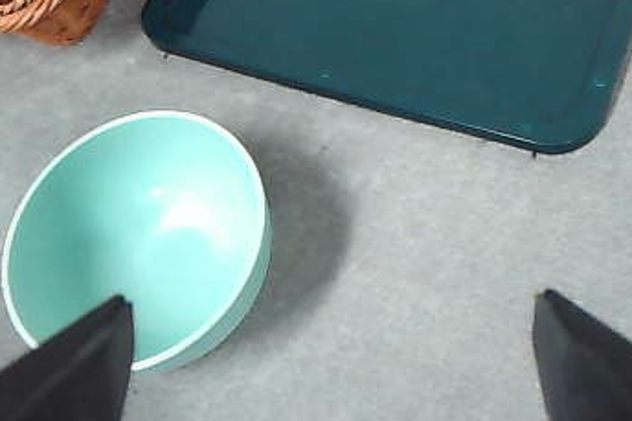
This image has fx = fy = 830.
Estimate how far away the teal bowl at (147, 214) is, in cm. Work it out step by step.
Actual size ≈ 11.6 cm
Edges: (17, 207), (266, 266)
Size in pixels = √((266 − 17)² + (266 − 207)²) = 256 px
Depth = focal length × actual size ÷ size in pixels = 830 × 11.6 ÷ 256 = 37.6 cm
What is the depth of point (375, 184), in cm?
40.2
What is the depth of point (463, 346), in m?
0.352
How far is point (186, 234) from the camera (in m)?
0.414
